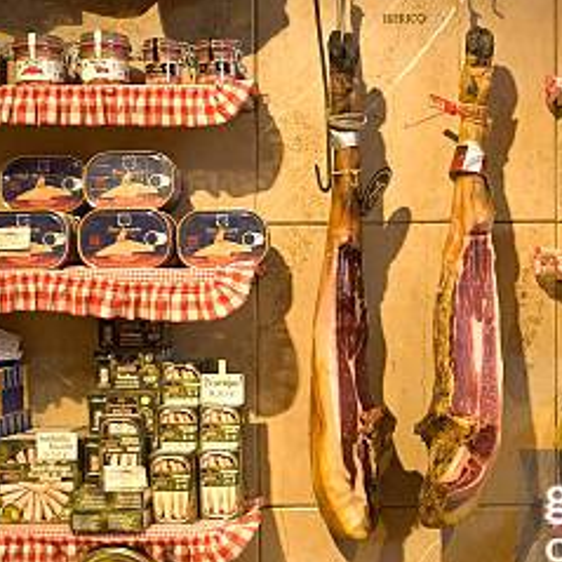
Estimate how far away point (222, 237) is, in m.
2.520
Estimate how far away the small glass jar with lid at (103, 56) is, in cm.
245.9
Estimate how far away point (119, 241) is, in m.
2.490
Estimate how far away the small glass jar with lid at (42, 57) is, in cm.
246.9
